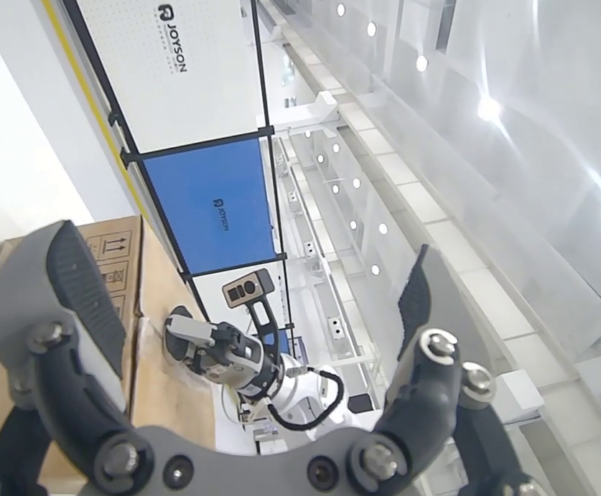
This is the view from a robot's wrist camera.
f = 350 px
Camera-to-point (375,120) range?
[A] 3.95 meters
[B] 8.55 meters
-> [B]
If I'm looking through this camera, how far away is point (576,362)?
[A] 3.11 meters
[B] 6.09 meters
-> [B]
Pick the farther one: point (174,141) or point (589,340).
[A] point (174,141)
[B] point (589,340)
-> [B]
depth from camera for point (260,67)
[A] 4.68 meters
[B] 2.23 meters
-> [B]
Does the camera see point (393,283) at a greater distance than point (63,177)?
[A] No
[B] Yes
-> [B]
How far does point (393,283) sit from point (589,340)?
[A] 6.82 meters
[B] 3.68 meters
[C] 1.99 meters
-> [B]
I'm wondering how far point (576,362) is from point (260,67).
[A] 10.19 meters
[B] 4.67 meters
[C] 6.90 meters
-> [C]
